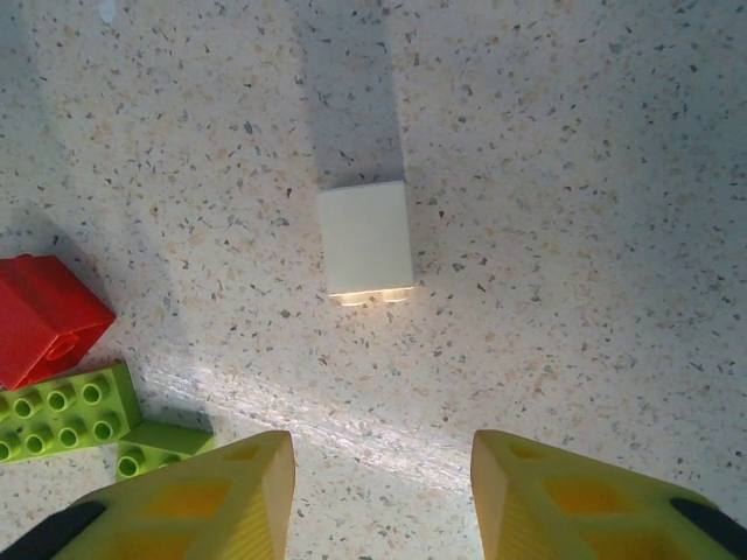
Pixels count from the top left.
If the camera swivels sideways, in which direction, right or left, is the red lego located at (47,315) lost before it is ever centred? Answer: right
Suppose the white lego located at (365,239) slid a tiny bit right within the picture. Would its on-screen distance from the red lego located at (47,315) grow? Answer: yes
